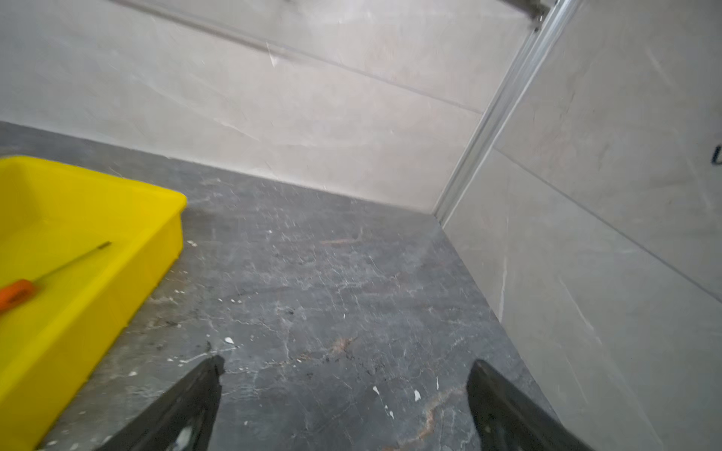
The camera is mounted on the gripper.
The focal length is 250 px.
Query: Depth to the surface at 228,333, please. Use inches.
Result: It's about 10.3 in away.
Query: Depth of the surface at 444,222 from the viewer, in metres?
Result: Roughly 0.635 m.
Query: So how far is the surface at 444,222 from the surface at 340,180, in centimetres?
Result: Roughly 27.8 cm in a straight line.
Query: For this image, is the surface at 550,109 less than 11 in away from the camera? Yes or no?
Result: no
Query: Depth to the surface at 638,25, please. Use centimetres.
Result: 34.6 cm.
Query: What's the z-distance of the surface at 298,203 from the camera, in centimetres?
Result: The depth is 48.6 cm.
